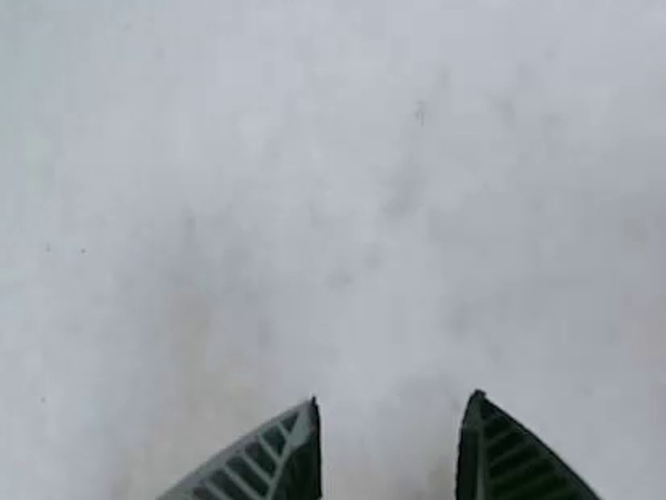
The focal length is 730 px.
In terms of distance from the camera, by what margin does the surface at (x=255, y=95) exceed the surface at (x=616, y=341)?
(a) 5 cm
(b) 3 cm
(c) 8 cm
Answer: a
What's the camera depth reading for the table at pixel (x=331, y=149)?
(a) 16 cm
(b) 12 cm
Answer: a
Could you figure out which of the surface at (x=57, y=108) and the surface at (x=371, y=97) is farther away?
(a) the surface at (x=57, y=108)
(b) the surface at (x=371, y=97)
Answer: a
